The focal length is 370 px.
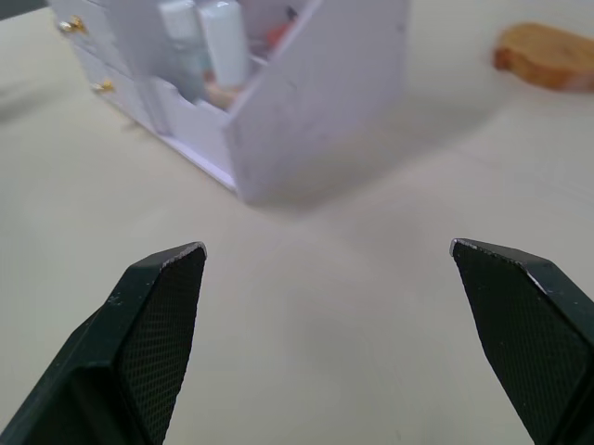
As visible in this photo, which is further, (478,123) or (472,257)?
(478,123)

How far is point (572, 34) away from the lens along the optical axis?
0.361 meters

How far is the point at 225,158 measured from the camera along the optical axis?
0.836 feet

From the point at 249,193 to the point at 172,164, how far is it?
0.085 meters

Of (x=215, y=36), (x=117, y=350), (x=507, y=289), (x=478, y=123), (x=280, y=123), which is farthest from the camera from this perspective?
(x=478, y=123)

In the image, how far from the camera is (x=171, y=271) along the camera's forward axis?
0.076 m

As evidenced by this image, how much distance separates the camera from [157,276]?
7.0 cm

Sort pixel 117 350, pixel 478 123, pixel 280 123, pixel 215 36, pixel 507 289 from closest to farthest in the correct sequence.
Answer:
pixel 117 350 < pixel 507 289 < pixel 215 36 < pixel 280 123 < pixel 478 123

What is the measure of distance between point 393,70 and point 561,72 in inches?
5.99

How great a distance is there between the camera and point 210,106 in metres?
0.237

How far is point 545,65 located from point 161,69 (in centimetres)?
33.4

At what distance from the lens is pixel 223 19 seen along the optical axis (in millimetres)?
202

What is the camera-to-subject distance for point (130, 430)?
0.199ft

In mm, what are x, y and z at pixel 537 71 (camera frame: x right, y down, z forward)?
(220, -136, 333)

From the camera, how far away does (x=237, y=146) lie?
9.12 inches

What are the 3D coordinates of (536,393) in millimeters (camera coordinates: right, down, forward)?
(44, 33, 68)

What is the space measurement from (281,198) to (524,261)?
200mm

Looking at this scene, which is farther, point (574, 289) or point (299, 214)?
point (299, 214)

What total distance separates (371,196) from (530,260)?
0.185 m

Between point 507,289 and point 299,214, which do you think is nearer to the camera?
point 507,289

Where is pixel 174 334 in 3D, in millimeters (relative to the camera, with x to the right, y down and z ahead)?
(-26, 24, 75)

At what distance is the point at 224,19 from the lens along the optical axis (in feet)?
0.662
